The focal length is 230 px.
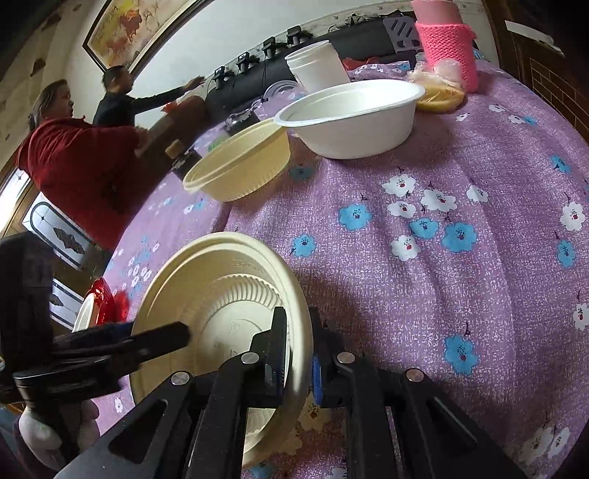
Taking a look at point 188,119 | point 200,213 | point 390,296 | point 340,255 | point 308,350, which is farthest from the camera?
point 188,119

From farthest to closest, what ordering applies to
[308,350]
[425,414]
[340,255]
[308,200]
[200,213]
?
[200,213] > [308,200] > [340,255] > [308,350] > [425,414]

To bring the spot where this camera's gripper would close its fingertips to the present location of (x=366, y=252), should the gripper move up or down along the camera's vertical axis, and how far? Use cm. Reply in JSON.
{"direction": "up", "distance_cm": 3.8}

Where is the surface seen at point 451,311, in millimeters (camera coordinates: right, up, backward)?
(85, -30, -95)

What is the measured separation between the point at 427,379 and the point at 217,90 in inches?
71.35

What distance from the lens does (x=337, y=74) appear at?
0.26 meters

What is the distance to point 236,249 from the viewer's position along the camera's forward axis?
0.436ft

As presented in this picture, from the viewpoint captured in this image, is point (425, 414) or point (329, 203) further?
point (329, 203)

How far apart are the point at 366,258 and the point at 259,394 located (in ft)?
0.35

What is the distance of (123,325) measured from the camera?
0.15 metres

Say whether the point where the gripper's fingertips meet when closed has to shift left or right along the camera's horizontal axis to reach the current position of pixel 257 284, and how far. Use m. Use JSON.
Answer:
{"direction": "left", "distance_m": 0.023}

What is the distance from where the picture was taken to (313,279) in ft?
0.50

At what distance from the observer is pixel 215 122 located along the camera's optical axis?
142.1cm

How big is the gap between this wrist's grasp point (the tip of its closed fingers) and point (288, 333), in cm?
3.8

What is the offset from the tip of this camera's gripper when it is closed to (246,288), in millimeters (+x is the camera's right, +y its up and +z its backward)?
(-32, 13, -24)

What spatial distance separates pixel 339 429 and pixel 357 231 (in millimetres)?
126

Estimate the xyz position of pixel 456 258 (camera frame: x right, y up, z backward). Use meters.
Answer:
(0.098, -0.002, -0.108)

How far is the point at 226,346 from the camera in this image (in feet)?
0.49

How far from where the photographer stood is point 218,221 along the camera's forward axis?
254 mm

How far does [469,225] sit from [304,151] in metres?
0.20

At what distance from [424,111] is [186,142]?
65.59 inches

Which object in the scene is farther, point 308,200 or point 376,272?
point 308,200

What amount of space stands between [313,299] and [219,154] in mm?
246

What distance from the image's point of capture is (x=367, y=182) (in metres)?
0.17

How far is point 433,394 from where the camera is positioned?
54 mm

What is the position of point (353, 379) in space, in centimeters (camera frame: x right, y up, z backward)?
(2.1, -4.3, -6.7)
